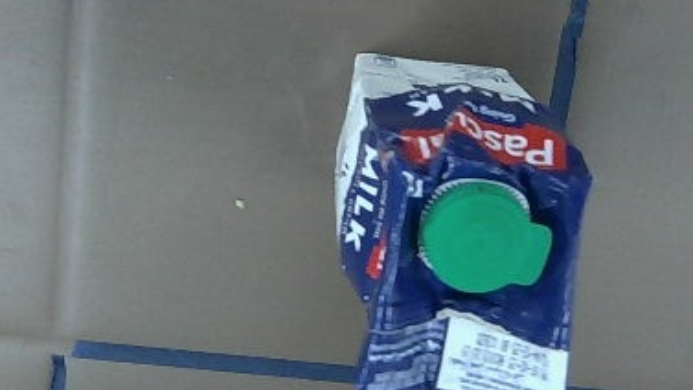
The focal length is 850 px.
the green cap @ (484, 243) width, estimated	0.04 meters
